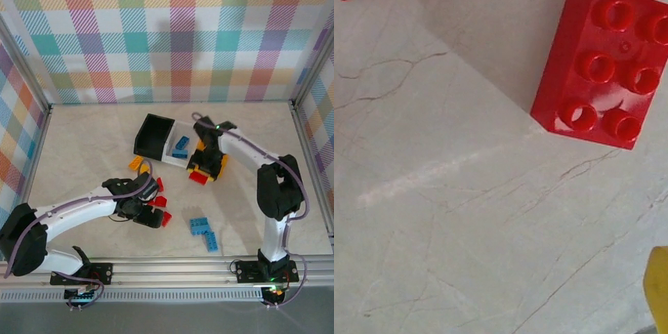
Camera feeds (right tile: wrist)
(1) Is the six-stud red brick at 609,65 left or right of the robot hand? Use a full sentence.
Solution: Horizontally, the six-stud red brick at 609,65 is offset from the gripper to the right.
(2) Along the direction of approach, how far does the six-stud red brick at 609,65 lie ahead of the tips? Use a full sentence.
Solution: In the pointing direction, the distance still to close between the jaws and the six-stud red brick at 609,65 is 4.8 cm.
